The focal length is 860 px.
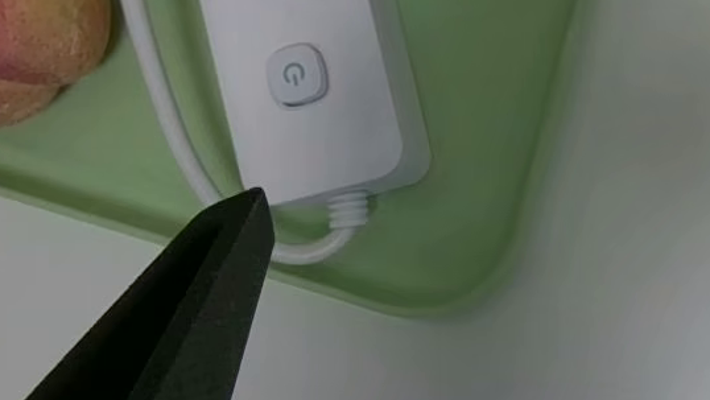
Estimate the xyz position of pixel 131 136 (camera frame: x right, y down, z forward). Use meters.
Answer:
(-0.071, -0.020, 0.301)

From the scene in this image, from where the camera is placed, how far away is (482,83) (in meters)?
0.260

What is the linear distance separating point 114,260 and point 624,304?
17.0cm

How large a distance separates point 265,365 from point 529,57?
129 millimetres

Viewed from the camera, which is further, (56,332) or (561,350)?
(56,332)

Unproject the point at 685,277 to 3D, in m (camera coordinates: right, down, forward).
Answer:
(0.097, 0.023, 0.238)

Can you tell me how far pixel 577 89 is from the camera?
25.1 cm

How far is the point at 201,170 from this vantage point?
0.260 meters

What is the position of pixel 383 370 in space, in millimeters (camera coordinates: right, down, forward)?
(9, 54, 271)

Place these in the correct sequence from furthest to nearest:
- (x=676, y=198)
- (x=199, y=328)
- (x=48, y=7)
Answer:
1. (x=48, y=7)
2. (x=676, y=198)
3. (x=199, y=328)

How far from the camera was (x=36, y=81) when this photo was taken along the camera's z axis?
0.906 ft

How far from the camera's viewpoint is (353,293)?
27.1 centimetres

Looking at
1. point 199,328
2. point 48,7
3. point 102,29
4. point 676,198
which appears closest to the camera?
point 199,328

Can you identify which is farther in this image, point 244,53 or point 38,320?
point 38,320

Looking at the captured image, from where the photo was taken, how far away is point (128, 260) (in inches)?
11.93

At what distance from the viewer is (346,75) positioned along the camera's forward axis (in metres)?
0.242

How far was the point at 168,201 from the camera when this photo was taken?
29.5 cm

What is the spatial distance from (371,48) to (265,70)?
31mm

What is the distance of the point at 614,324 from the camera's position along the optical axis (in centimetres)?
24.5

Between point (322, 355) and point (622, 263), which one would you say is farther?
point (322, 355)

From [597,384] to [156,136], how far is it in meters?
0.163

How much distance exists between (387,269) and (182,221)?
70mm

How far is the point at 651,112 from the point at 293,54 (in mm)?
103
